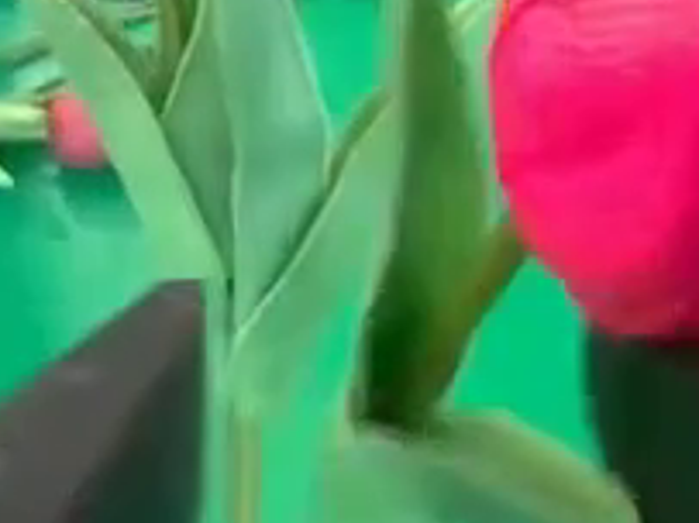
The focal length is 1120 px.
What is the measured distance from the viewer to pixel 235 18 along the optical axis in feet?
0.526

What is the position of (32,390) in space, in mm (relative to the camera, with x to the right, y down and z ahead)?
(-23, 9, 79)

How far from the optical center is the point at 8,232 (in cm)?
48.7

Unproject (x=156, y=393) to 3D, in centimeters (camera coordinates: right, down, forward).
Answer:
(-1.4, 0.9, 8.0)

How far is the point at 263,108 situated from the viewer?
0.562 feet

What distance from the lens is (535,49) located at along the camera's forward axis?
8.6 centimetres

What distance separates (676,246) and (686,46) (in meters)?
0.015

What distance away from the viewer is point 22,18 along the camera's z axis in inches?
22.69

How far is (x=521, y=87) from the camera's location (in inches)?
3.45

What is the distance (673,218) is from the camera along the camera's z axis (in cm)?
8.5

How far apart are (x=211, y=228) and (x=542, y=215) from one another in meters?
0.103

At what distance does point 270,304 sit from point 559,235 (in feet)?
0.339

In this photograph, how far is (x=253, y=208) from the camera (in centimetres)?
18.2

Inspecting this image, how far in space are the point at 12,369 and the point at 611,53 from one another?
39.5cm

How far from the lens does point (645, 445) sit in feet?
0.314

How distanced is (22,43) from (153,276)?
0.173 metres

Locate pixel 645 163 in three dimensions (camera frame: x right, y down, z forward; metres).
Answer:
(0.022, -0.008, 0.084)

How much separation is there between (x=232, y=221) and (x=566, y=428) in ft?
0.922
